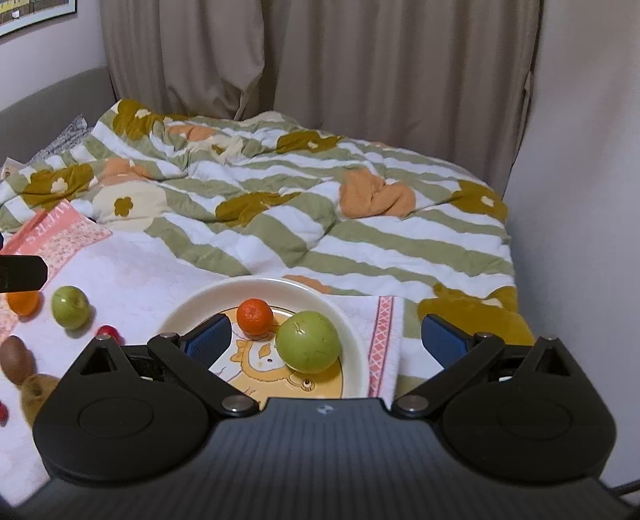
Operator: What's the z-distance of the large green apple at x=308, y=340 from the camera? I need it in centimetres. Digits only.
Robot: 23.6
Operator: narrower than 10 centimetres, the large green apple at x=308, y=340? Reply YES or NO.
Robot: YES
Operator: Where along the depth axis is the cream plate at x=200, y=298, counting from the camera? I need it in centimetres. Digits only.
Robot: 28.3
